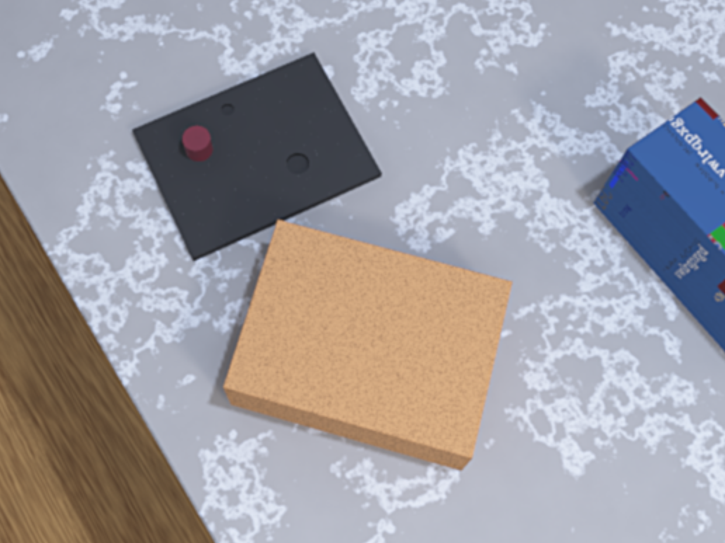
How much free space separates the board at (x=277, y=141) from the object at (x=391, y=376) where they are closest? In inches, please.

about 0.9 in

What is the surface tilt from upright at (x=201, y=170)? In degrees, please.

about 90°

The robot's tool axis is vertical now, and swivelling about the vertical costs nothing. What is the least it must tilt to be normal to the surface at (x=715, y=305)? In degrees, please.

about 90°

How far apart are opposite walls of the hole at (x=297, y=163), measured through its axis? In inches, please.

about 0.8 in

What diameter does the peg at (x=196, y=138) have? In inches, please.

about 1.0 in

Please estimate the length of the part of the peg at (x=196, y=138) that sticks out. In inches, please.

about 0.9 in

